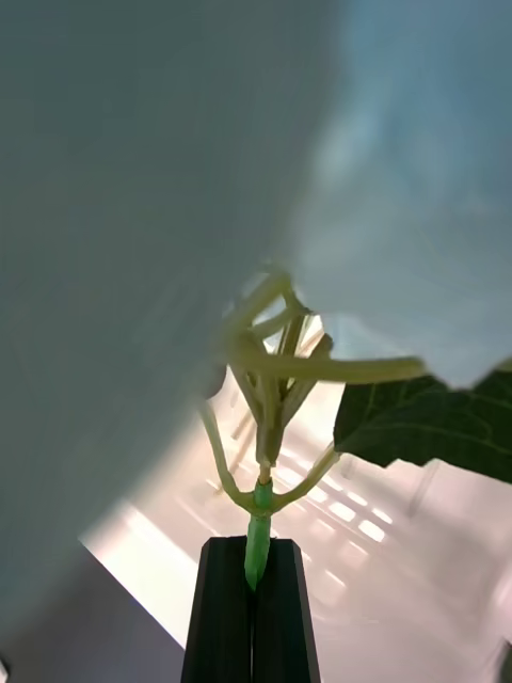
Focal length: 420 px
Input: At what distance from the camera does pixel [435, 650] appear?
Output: Roughly 27.6 cm.
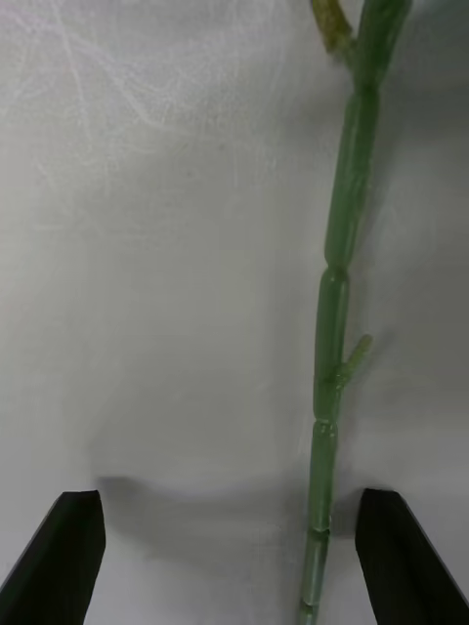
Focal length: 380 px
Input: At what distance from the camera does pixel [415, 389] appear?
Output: Roughly 8.9 cm.
